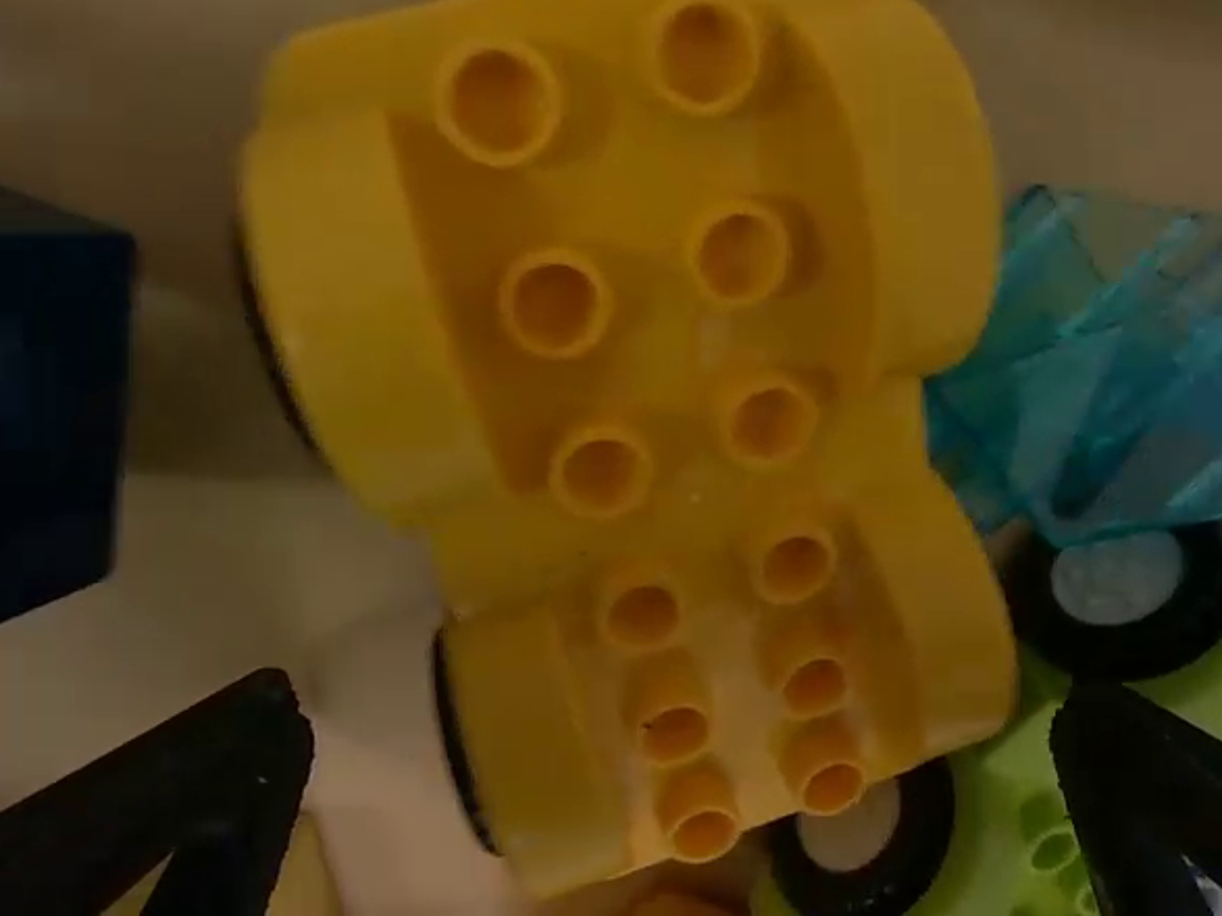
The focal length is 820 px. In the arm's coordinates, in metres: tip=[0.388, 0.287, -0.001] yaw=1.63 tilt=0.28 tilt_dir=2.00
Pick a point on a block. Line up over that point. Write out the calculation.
Block: at (621, 244)
Going straight down, the gripper lands at: (677, 719)
Offset right in the picture ≈ -0.006 m
Offset up in the picture ≈ 0.055 m
Picture right, in the arm's axes = (cos(yaw), sin(yaw)) = (cos(1.63), sin(1.63)) = (-0.059, 0.998)
Picture up, in the arm's axes = (-sin(yaw), cos(yaw)) = (-0.998, -0.059)
Move = offset right · picture right + offset up · picture up = -0.006 · (-0.059, 0.998) + 0.055 · (-0.998, -0.059) = (-0.055, -0.009) m
Goal = tip + move = (0.388, 0.287) + (-0.055, -0.009) = (0.333, 0.278) m
Distance to move = √((-0.055)² + (-0.009)²) = 0.056 m
Lined up to begin with (within 0.02 m)? 0.056 ≥ 0.02, so no
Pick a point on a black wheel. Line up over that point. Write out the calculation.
Black wheel: at (871, 858)
Going straight down, the gripper lands at: (677, 719)
Offset right in the picture ≈ 0.025 m
Offset up in the picture ≈ -0.027 m
Picture right, in the arm's axes = (cos(yaw), sin(yaw)) = (cos(1.63), sin(1.63)) = (-0.059, 0.998)
Picture up, in the arm's axes = (-sin(yaw), cos(yaw)) = (-0.998, -0.059)
Move = offset right · picture right + offset up · picture up = 0.025 · (-0.059, 0.998) + (-0.027) · (-0.998, -0.059) = (0.025, 0.027) m
Goal = tip + move = (0.388, 0.287) + (0.025, 0.027) = (0.413, 0.314) m
Distance to move = √(0.025² + 0.027²) = 0.037 m
Lined up to begin with (within 0.02 m)? 0.037 ≥ 0.02, so no
